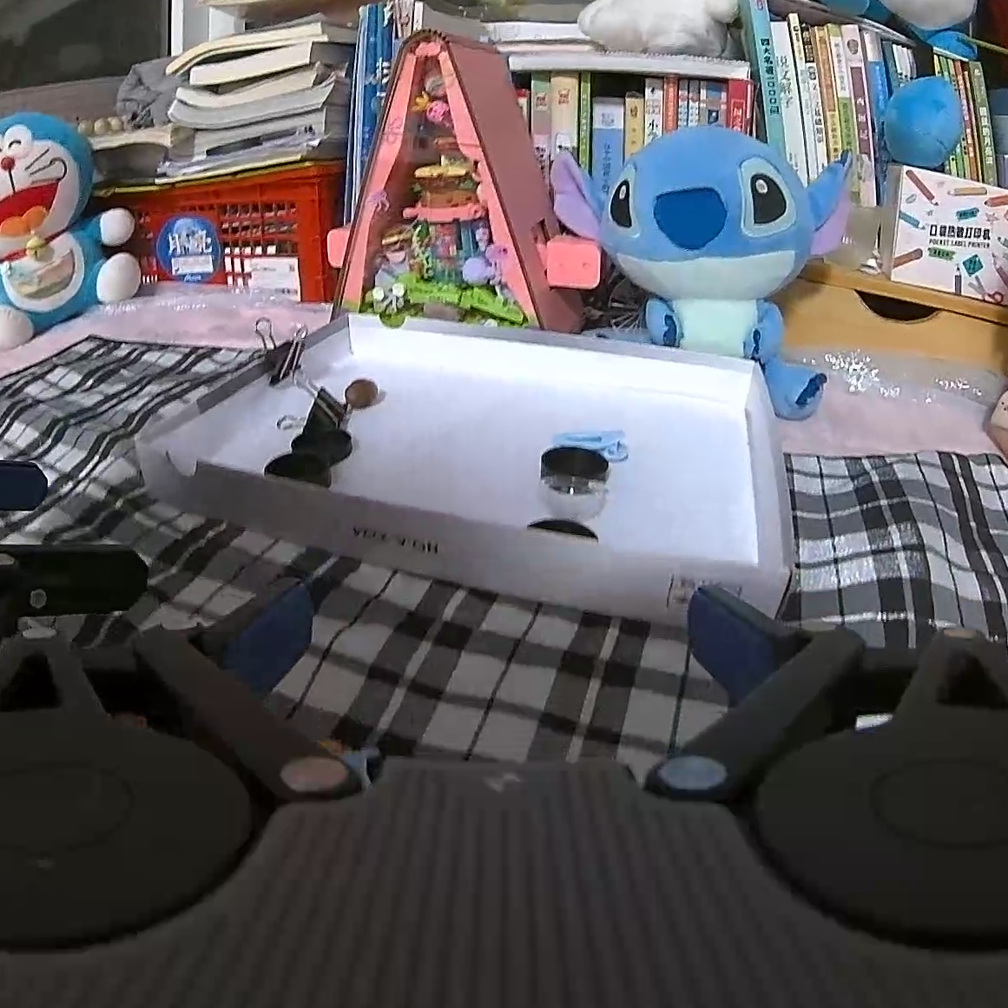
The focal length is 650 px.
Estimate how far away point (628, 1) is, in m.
0.482
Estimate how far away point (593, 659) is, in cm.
21.5
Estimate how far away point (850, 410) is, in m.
0.405
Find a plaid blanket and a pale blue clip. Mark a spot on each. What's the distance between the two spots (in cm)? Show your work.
Plaid blanket: pixel (911, 547), depth ≈ 24.6 cm
Pale blue clip: pixel (611, 445), depth ≈ 33.4 cm
Gap across the image ≈ 13.4 cm
Depth gap = 33.4 - 24.6 = 8.8 cm
Total distance = sqrt(gap across the image^2 + depth gap^2) = sqrt(13.4^2 + 8.8^2) = 16.0 cm
